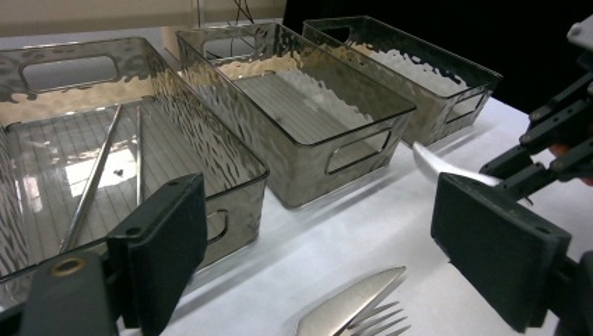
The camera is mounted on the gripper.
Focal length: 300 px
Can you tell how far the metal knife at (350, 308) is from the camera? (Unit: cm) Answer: About 21.5 centimeters.
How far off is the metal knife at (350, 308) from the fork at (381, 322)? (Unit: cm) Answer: About 2.5 centimeters.
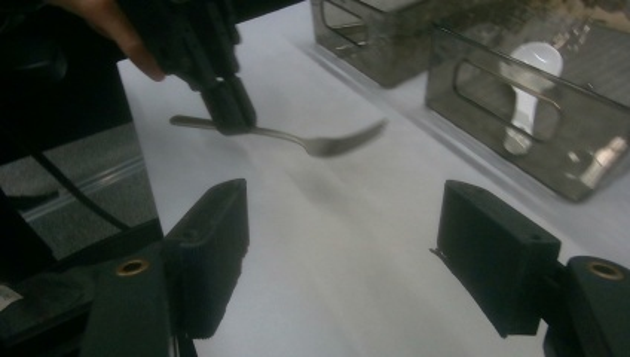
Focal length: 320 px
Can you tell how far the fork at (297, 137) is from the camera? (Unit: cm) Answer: About 29.5 centimeters.
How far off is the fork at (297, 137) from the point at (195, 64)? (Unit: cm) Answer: About 11.0 centimeters.
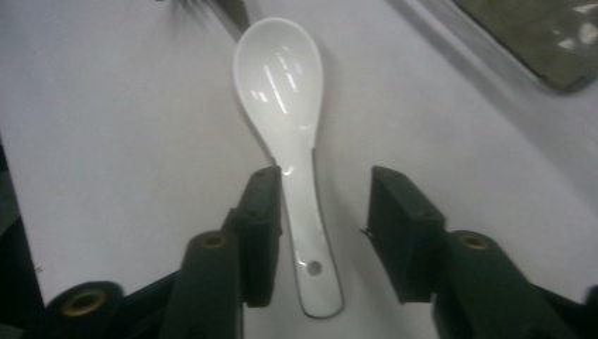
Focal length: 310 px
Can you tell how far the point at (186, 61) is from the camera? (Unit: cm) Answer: About 17.7 centimeters.
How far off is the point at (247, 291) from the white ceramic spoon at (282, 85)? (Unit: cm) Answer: About 10.8 centimeters.
